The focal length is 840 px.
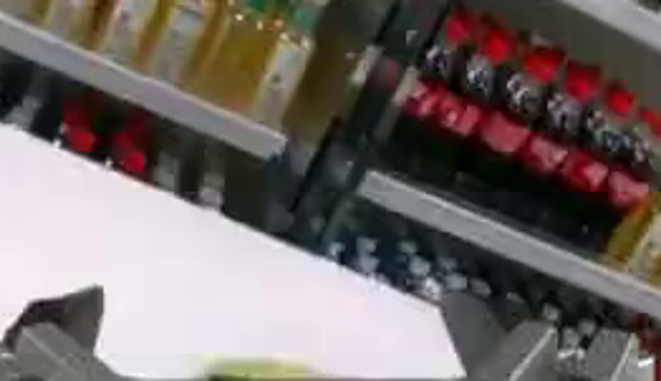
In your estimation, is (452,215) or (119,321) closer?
(119,321)

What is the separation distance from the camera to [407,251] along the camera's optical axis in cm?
136.1

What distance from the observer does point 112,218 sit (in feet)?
1.701

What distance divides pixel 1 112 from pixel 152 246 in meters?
0.703

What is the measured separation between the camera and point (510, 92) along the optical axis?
1.197 meters

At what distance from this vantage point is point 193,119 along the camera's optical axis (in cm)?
106.8

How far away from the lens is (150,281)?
1.567 ft

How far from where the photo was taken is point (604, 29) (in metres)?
1.468

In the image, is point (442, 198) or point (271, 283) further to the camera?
point (442, 198)

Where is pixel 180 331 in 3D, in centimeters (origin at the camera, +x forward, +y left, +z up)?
(44.6, 8.1, -7.4)

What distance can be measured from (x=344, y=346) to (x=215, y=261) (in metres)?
0.097

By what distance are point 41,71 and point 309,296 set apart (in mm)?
799

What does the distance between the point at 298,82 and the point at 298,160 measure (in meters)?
0.114

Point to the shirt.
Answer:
(263, 374)

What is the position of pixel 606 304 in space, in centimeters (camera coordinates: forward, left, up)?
(154.9, -47.3, -19.2)

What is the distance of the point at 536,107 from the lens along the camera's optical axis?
121.1 cm

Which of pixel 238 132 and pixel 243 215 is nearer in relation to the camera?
pixel 238 132

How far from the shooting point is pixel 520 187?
125.4 cm
